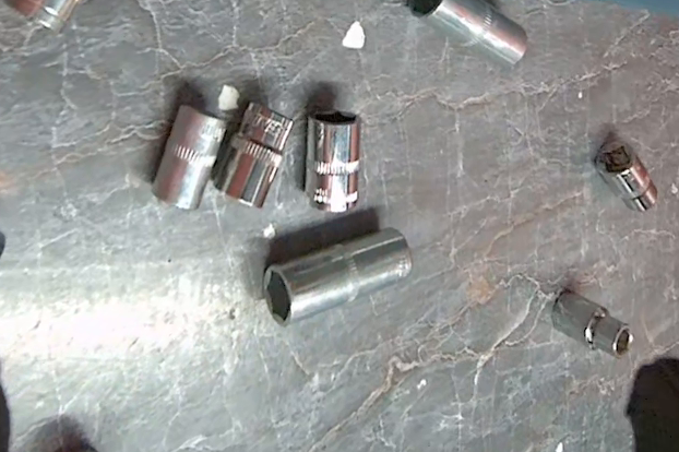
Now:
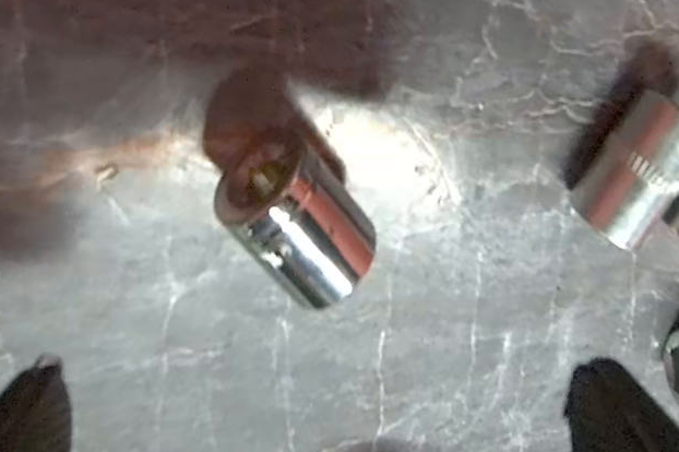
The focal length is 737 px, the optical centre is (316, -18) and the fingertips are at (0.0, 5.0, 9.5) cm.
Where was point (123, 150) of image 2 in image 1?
out of view
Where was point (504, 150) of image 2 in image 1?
[100, 169]
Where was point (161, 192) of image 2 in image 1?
out of view
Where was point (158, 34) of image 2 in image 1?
out of view
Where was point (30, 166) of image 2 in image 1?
out of view
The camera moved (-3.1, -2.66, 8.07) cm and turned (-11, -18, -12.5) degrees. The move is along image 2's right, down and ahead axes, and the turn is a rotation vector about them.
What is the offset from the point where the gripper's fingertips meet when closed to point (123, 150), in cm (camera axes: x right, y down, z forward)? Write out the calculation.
Same point in image 1: out of view, so can't triangulate
Depth by eye ≈ 11.0 cm
Right of the camera ≈ -2.9 cm
Down from the camera ≈ 2.3 cm
From the fingertips = (right, down, depth) - fingertips = (-2.9, 2.3, 11.0) - (0.0, 5.0, 9.5) = (-2.9, -2.7, 1.5) cm
Would the fingertips close on that exact spot? no
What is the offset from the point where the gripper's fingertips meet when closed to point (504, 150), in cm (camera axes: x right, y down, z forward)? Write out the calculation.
Same point in image 1: (100, 169)
Lens distortion: small
Without the rotation = (100, 169) rotated by (11, 18, 12.5) degrees = (321, -4)
Disparity in x = 321 - 504 = -183 px
Pixels from centre = 321 - 316 = 5 px
Depth = (focal length · move right - pixels from centre · move ahead) / disparity = (737 · (-3.1) - 5 · 8.07) / (-183) = (-2284.7 - 40.35) / (-183) = -2325.05 / (-183) = 12.7 cm
Right of the camera ≈ 3.3 cm
Down from the camera ≈ 2.7 cm
From the fingertips = (right, down, depth) - fingertips = (3.3, 2.7, 12.7) - (0.0, 5.0, 9.5) = (3.3, -2.3, 3.2) cm
Would the fingertips close on that exact spot? no
